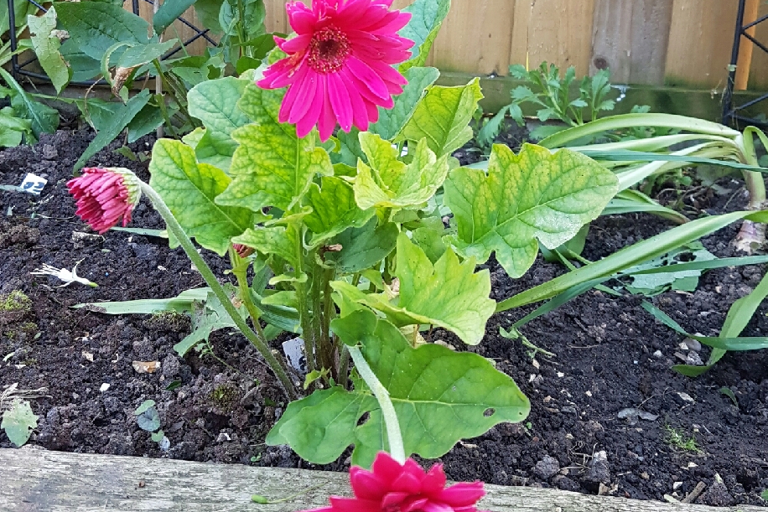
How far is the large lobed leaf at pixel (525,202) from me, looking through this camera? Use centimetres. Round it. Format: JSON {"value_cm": 67}
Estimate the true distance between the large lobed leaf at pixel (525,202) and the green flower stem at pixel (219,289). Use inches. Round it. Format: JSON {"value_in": 7}
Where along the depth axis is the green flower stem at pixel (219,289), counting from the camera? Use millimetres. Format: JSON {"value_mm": 676}
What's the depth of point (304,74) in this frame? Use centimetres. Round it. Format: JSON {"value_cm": 60}
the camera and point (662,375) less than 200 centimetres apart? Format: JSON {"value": true}
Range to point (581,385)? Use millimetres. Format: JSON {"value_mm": 850}
